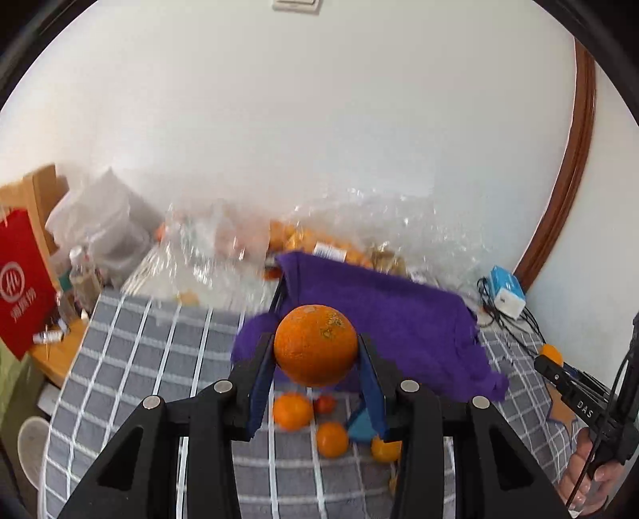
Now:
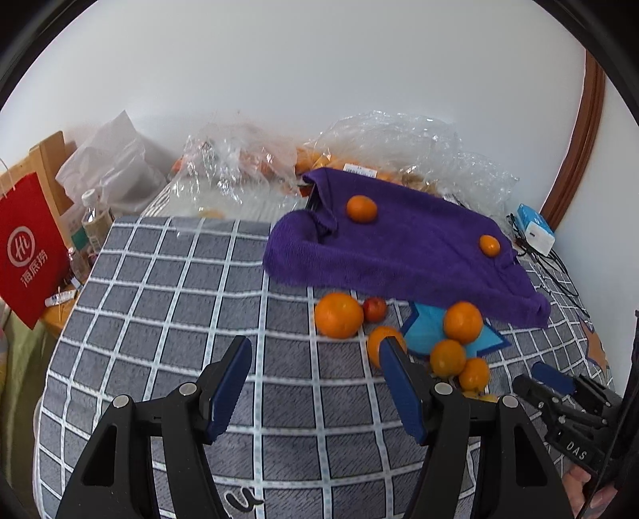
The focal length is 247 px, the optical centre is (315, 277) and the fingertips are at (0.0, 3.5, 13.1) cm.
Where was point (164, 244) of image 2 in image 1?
[146, 329]
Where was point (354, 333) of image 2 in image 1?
[306, 422]
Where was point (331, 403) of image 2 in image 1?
[283, 478]
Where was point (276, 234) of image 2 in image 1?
[243, 334]
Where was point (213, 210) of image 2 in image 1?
[188, 292]
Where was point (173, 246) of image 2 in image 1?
[153, 332]
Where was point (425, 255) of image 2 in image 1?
[385, 341]
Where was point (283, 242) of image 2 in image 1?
[249, 342]
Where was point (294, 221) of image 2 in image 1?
[259, 323]
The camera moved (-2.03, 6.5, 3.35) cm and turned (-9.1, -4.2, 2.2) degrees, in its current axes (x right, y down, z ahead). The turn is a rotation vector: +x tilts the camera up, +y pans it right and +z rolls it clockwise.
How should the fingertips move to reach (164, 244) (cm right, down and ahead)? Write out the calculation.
In image 1: (146, 329)
Lens distortion: too large to triangulate
Depth ≈ 23.4 cm
Right of the camera ≈ -16.7 cm
Down from the camera ≈ -3.6 cm
From the fingertips = (right, down, depth) − fingertips = (-16.7, -3.6, 23.4) − (0.0, 3.5, 13.1) = (-16.7, -7.1, 10.3) cm
Between the fingers? no
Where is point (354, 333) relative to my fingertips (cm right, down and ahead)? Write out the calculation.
In image 1: (306, 422)
Lens distortion: too large to triangulate
Depth ≈ 19.3 cm
Right of the camera = (x − centre x) × depth / focal length = (354 − 315) × 19.3 / 247 = 3.0 cm
Down from the camera = (y − centre y) × depth / focal length = (333 − 277) × 19.3 / 247 = 4.4 cm
From the fingertips = (right, down, depth) − fingertips = (3.0, 4.4, 19.3) − (0.0, 3.5, 13.1) = (3.0, 0.9, 6.2) cm
Between the fingers? no
